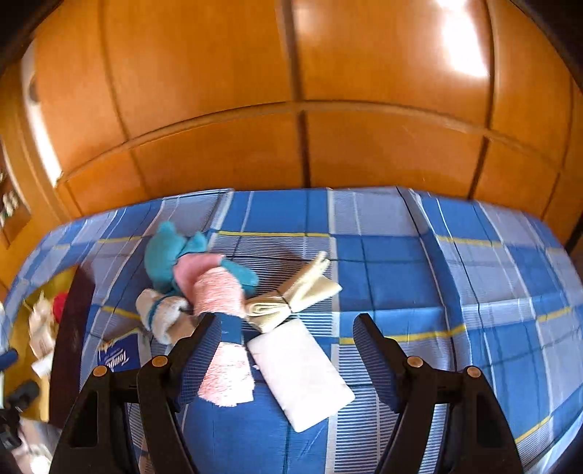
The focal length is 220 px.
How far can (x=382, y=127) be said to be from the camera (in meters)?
0.319

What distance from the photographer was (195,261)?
0.234m

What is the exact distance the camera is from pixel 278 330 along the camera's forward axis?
7.91 inches

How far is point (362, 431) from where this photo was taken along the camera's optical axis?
13.9 centimetres

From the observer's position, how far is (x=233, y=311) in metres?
0.190

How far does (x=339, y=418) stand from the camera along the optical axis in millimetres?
152

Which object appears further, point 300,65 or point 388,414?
point 300,65

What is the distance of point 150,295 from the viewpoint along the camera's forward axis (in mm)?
193

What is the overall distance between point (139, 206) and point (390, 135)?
0.547 metres

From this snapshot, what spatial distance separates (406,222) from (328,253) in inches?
5.69

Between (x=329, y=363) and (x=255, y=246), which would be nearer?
(x=329, y=363)

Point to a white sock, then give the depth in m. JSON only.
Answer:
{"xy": [160, 313], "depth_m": 0.182}

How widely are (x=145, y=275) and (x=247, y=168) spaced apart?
0.271 meters

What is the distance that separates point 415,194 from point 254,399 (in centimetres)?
40.2

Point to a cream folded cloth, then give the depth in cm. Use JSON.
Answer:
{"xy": [295, 295], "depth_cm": 21.2}

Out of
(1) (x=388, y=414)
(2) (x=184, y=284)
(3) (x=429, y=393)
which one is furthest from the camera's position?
(2) (x=184, y=284)

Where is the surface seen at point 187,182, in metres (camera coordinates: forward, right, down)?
(0.442, -0.219, -0.160)

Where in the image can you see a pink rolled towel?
[222,313]

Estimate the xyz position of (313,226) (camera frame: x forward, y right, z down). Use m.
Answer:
(0.324, 0.038, -0.041)

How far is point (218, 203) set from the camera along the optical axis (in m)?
0.377
